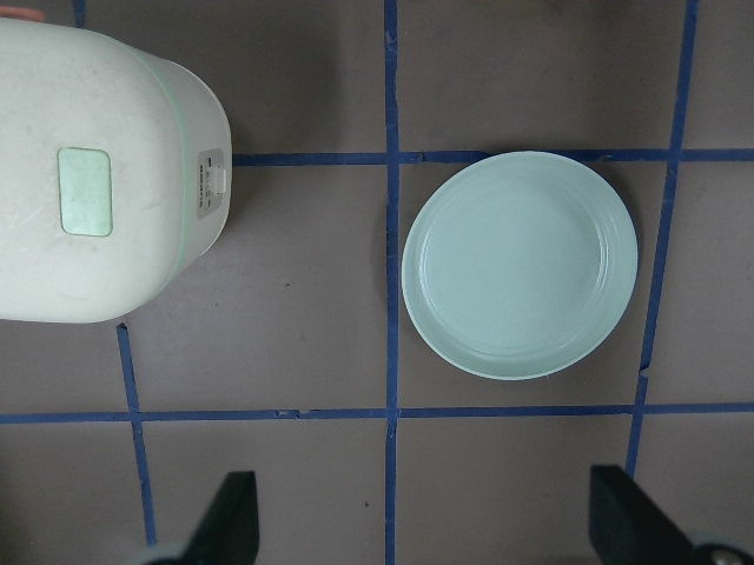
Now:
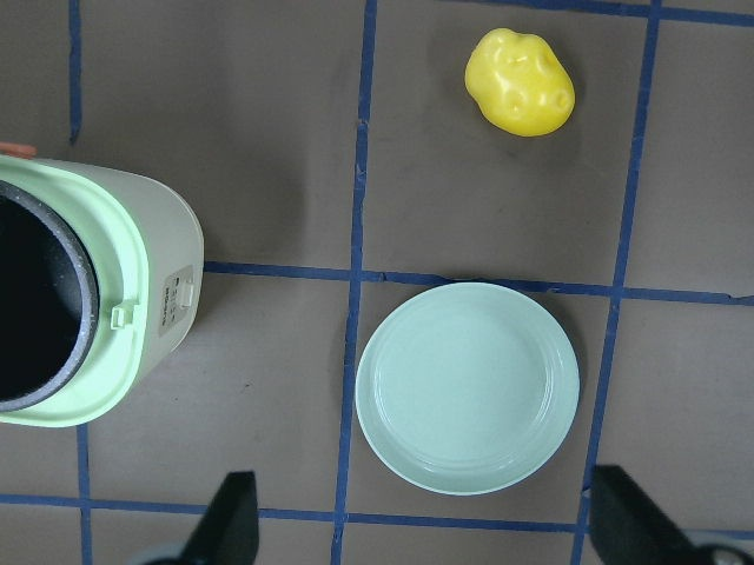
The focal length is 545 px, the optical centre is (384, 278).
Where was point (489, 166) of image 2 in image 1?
[531, 22]
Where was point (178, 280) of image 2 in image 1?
[210, 161]
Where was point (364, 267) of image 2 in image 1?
[401, 148]
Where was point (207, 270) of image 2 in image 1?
[236, 163]
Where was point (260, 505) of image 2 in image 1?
[312, 406]
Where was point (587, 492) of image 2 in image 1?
[645, 371]
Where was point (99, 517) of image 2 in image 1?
[151, 429]
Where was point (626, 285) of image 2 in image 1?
[684, 147]
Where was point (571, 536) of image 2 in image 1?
[630, 417]
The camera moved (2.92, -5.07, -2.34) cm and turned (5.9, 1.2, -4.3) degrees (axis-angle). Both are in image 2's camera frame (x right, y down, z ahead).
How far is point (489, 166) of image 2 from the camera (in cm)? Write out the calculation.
Same point in image 1: (531, 22)
Lens distortion: small
With the camera's turn undone = (531, 22) rotated by (-5.9, -1.2, 4.3) degrees = (529, 99)
Disparity in y = 99 - 166 = -67 px
Pixels from centre = 99 - 278 = -179 px
Depth = (focal length × move down - pixels from centre × move ahead) / disparity = (545 × (-5.07) - (-179) × (-2.34)) / (-67) = (-2763.15 - 418.86) / (-67) = -3182.01 / (-67) = 47.5 cm
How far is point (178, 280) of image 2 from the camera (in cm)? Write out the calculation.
Same point in image 1: (210, 161)
Lens distortion: small
With the camera's turn undone = (210, 161) rotated by (-5.9, -1.2, 4.3) degrees = (208, 205)
Disparity in y = 205 - 280 = -75 px
Pixels from centre = 205 - 278 = -73 px
Depth = (focal length × move down - pixels from centre × move ahead) / disparity = (545 × (-5.07) - (-73) × (-2.34)) / (-75) = (-2763.15 - 170.82) / (-75) = -2933.97 / (-75) = 39.1 cm
